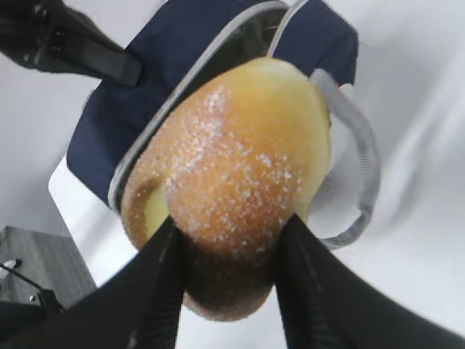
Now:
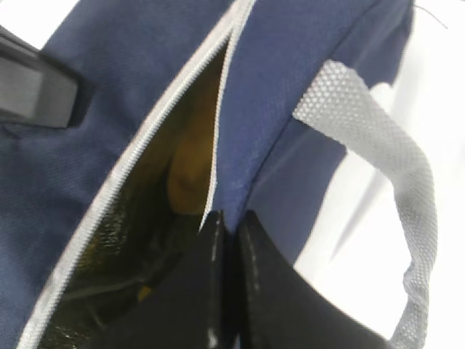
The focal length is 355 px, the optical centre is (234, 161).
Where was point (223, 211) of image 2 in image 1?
moved
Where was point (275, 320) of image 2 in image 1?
on the gripper
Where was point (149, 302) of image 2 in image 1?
on the gripper
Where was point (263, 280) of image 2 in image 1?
on the gripper
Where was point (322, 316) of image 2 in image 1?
on the gripper
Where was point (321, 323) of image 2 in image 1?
on the gripper
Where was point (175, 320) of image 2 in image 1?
on the gripper
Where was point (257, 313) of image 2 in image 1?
on the gripper
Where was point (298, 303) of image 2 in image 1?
on the gripper
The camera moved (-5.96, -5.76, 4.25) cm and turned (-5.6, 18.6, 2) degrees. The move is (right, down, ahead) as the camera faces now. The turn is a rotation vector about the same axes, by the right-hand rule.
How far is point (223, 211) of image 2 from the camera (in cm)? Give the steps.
In image 1: it moved, so can't triangulate
Estimated depth ≈ 10.8 cm
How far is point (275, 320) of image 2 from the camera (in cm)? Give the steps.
In image 1: it moves with the camera, so can't triangulate
Estimated depth ≈ 6.3 cm
